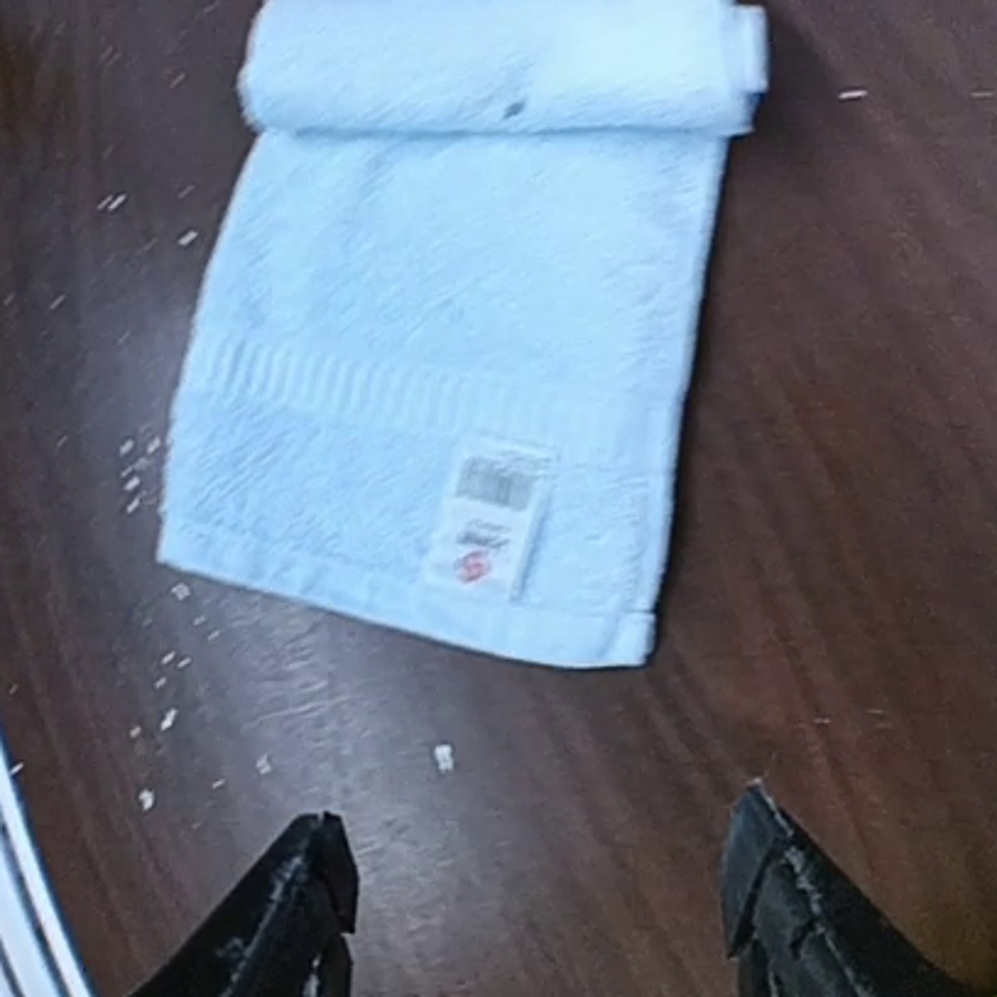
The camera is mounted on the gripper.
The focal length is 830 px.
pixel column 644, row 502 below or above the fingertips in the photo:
above
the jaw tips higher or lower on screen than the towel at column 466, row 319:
lower
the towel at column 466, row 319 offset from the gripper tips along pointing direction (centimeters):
20
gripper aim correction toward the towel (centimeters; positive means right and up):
(-2, 1)
